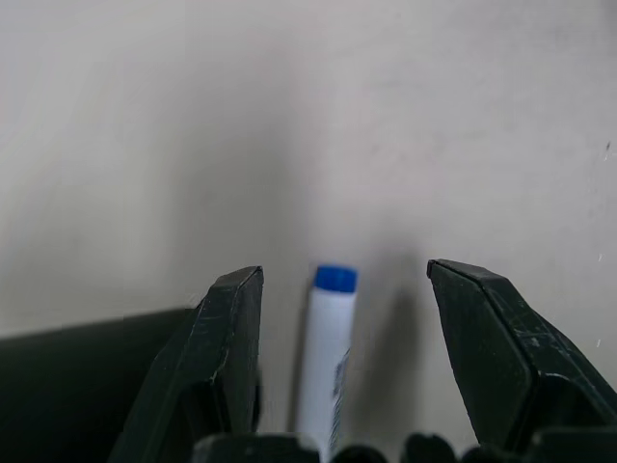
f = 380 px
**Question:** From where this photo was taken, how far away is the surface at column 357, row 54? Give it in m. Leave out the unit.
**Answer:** 0.126

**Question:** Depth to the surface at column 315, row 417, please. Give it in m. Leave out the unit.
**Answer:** 0.112

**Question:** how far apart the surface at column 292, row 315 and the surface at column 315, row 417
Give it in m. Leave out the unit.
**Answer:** 0.031

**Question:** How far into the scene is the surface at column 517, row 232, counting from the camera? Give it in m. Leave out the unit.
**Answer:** 0.111

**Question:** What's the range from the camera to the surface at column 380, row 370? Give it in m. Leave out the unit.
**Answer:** 0.114

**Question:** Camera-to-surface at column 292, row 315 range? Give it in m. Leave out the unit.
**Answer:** 0.125

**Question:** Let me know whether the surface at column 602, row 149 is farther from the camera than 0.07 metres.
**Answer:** Yep

